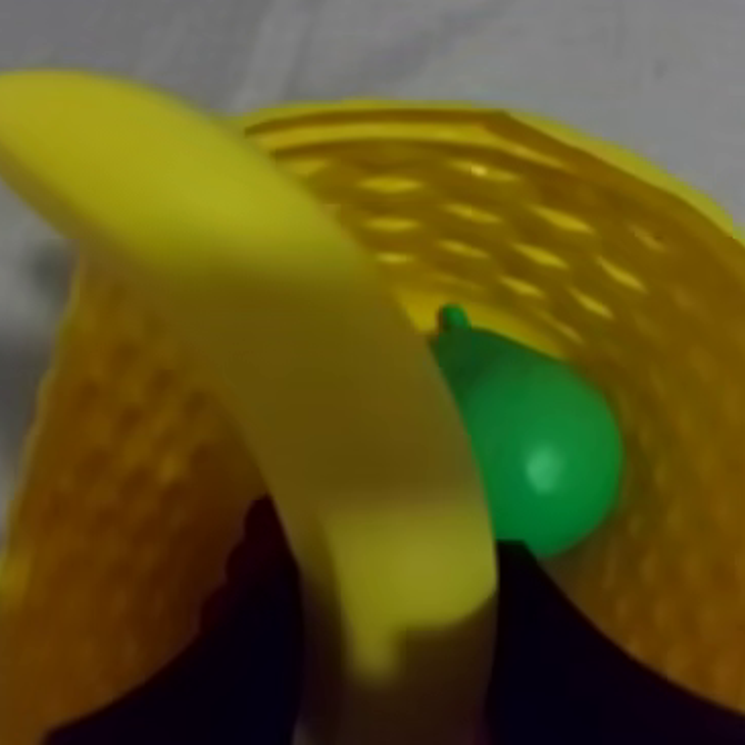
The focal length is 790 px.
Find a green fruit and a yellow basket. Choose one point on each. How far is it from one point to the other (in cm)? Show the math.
Green fruit: pixel (533, 411), depth ≈ 24.7 cm
Yellow basket: pixel (519, 221), depth ≈ 25.7 cm
Difference in the image plane ≈ 6.3 cm
Depth difference = 25.7 - 24.7 = 1.0 cm
Total distance = sqrt(difference in the image plane^2 + depth difference^2) = sqrt(6.3^2 + 1.0^2) = 6.4 cm
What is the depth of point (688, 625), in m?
0.214
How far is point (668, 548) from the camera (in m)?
0.237
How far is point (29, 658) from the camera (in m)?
0.183
